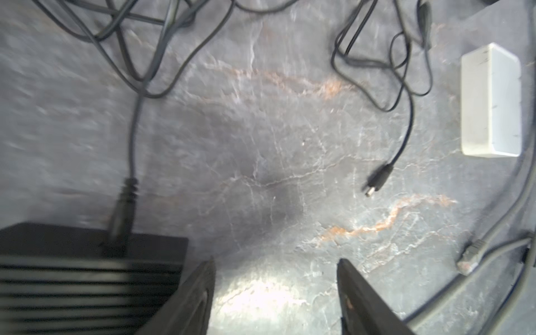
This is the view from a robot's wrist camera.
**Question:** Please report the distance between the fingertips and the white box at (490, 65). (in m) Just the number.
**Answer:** 0.276

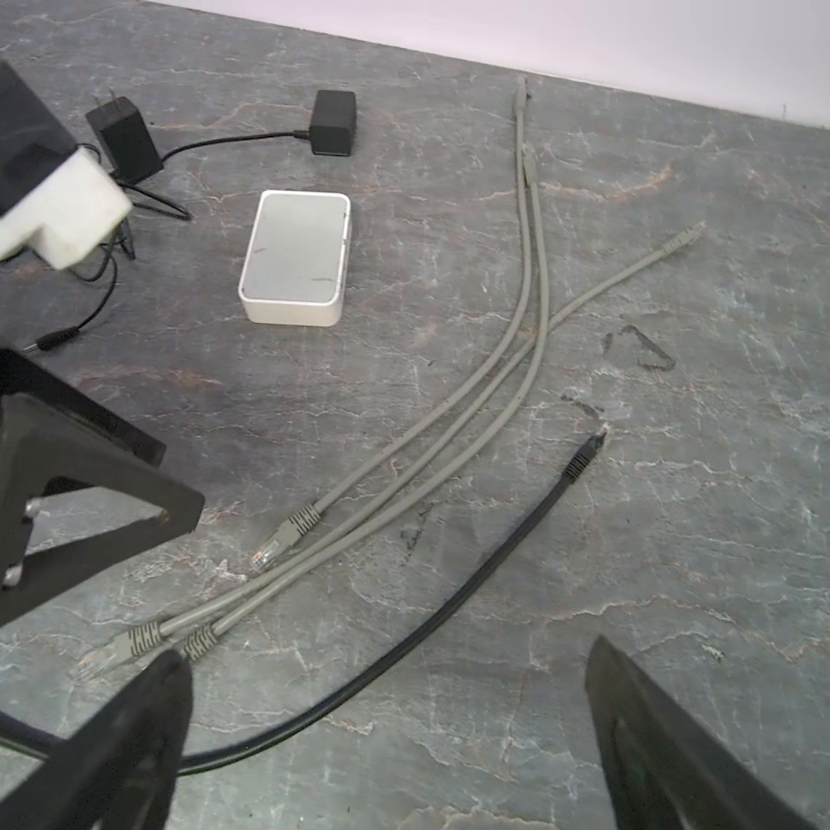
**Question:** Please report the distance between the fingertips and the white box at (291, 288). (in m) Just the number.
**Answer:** 0.272

